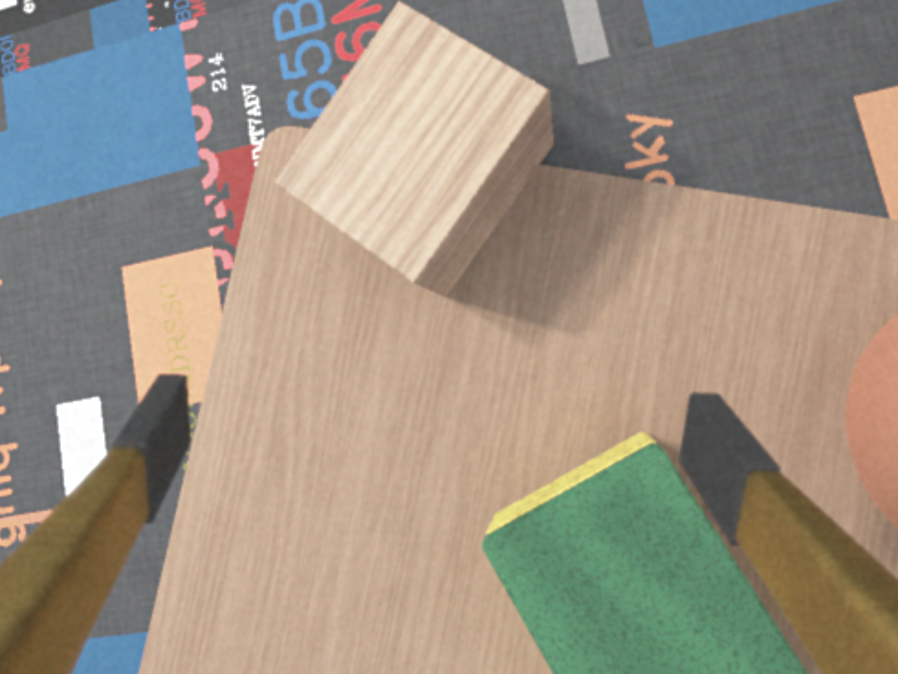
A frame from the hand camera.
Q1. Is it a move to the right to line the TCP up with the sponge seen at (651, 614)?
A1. yes

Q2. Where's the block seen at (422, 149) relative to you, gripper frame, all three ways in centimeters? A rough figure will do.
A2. 0 centimeters left, then 4 centimeters up, then 9 centimeters forward

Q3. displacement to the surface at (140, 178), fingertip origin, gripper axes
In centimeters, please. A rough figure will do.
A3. 11 centimeters left, then 1 centimeter up, then 18 centimeters forward

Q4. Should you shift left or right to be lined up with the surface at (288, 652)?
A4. left

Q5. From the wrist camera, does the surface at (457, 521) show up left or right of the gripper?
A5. right

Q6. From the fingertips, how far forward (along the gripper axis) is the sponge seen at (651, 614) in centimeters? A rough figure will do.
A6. around 4 centimeters

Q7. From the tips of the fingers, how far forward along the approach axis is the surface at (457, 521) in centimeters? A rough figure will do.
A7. around 9 centimeters

